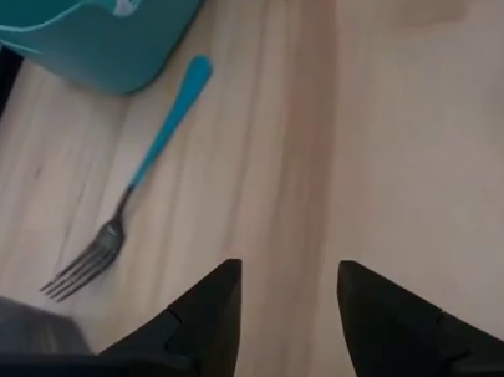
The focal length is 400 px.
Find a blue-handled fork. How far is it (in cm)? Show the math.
Location: (127, 198)
Endpoints: (60, 300), (212, 69)
Size in pixels = √((212 − 60)² + (300 − 69)²) = 277 px
Real size ≈ 16.9 cm
Depth = focal length × real size / size in pixels = 400 × 16.9 / 277 = 24.4 cm
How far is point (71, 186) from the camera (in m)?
0.268
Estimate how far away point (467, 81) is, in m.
0.196
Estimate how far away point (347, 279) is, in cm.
9.6
